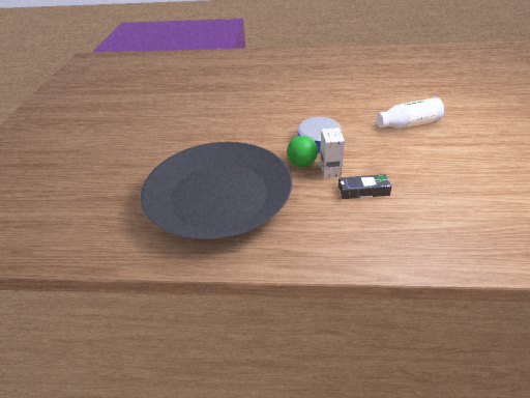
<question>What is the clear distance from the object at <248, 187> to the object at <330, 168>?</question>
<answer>6.3 cm</answer>
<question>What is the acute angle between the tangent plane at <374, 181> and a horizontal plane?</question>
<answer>1°</answer>
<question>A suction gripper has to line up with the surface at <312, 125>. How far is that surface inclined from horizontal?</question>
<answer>0°</answer>
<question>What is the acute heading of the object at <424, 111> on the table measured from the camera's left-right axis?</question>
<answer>15°</answer>
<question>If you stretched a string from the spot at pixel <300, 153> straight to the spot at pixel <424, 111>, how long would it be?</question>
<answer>28.7 cm</answer>
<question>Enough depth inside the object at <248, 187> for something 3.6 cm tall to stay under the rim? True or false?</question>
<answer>False</answer>
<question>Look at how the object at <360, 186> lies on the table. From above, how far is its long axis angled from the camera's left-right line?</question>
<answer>3°</answer>
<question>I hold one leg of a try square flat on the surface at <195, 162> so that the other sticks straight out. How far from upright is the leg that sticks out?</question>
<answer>27°</answer>
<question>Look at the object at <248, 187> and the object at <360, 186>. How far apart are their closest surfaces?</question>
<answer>8.1 cm</answer>
